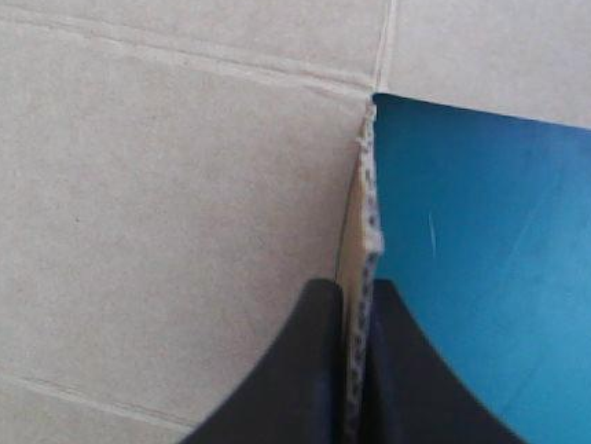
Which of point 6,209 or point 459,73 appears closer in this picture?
point 459,73

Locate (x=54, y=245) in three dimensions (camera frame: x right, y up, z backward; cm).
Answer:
(-7.2, -0.7, -21.4)

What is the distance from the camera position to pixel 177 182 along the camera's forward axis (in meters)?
0.200

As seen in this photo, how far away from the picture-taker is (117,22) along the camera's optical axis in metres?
0.193

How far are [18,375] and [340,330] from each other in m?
0.158

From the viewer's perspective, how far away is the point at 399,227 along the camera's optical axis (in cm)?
19.4

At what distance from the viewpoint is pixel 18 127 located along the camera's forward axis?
8.15 inches

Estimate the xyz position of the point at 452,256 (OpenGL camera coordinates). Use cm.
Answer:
(4.5, -1.0, -19.3)

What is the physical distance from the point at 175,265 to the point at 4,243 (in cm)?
5.4

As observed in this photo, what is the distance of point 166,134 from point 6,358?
0.296 feet

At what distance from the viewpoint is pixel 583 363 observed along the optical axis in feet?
0.634

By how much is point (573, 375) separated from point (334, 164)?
91 millimetres

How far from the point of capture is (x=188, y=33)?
18.9cm

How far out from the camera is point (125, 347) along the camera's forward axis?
0.216m

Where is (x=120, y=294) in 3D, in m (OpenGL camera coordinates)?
(-0.052, -0.021, -0.212)

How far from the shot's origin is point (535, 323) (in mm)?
193

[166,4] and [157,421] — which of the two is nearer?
[166,4]

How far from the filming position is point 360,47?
18.0 centimetres

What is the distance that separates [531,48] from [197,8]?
92mm
